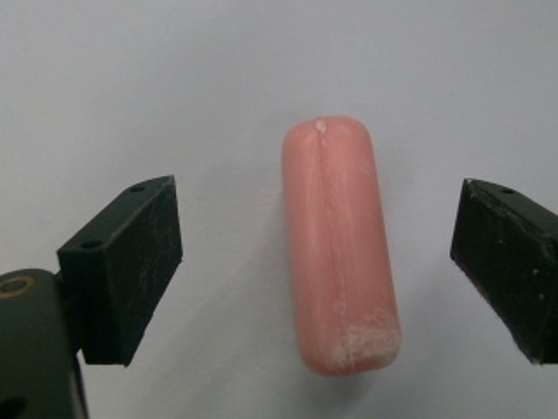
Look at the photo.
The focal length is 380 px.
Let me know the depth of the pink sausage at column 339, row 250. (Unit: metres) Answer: Maybe 0.107 metres.
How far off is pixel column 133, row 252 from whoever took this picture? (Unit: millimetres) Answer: Maybe 81 millimetres.
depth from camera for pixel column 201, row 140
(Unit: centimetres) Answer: Roughly 17.6 centimetres from the viewpoint.
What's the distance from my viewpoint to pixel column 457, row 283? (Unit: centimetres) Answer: It's about 15.6 centimetres away.
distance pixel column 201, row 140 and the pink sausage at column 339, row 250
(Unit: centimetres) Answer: I get 9.7 centimetres.
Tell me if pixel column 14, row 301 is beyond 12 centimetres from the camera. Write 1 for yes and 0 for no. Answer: 0
